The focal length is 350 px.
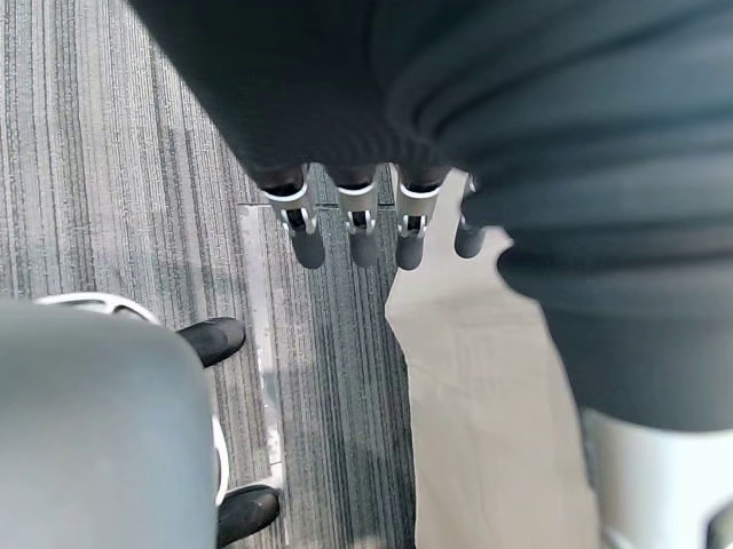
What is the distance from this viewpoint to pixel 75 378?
0.11 m

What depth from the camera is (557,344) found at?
70 millimetres

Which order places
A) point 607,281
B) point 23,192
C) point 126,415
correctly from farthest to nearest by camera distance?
point 23,192, point 126,415, point 607,281

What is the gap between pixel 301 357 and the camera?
572 mm

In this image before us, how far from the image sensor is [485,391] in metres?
0.35

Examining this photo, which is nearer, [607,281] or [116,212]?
[607,281]

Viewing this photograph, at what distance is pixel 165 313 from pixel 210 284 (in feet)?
0.24

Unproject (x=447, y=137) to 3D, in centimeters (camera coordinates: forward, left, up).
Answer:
(6.6, -1.4, 2.8)

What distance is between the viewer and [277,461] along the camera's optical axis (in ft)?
1.81

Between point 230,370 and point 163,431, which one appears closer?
point 163,431

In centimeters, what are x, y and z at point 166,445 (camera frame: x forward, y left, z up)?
(11.6, 7.0, -5.3)

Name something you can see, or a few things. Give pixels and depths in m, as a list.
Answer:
- floor [116,172]: 0.502 m

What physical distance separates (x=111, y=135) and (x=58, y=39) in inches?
6.46

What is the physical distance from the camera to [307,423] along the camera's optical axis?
0.57m

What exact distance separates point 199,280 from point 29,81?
361mm

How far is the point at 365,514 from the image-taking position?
59.5cm

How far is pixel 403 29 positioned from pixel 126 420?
0.429 ft

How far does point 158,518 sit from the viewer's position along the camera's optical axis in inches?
4.10
